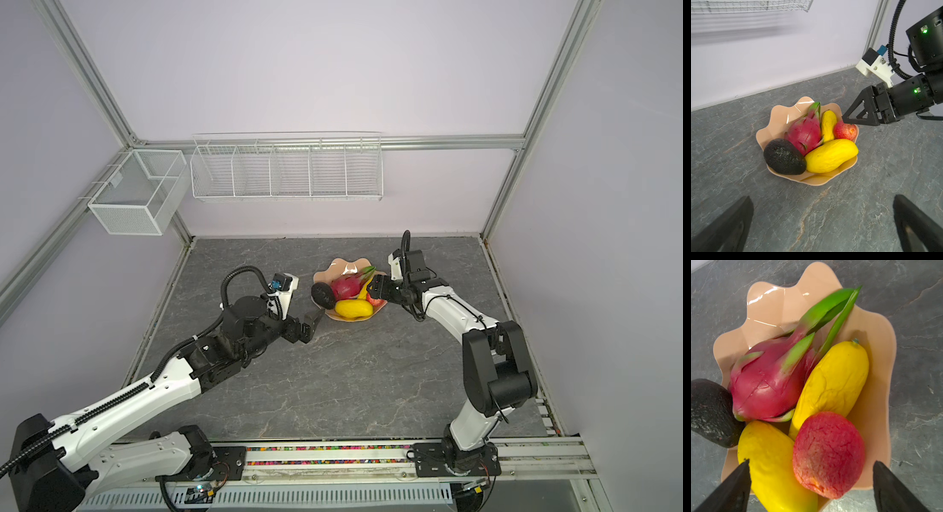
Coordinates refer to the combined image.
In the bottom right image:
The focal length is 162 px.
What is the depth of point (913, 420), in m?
0.164
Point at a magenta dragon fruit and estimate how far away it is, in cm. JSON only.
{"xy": [767, 387], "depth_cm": 15.7}
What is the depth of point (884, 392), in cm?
13.3
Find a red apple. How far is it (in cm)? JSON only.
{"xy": [827, 454], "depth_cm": 10.9}
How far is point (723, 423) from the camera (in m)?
0.191
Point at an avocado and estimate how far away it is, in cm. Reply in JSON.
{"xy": [705, 409], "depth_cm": 18.3}
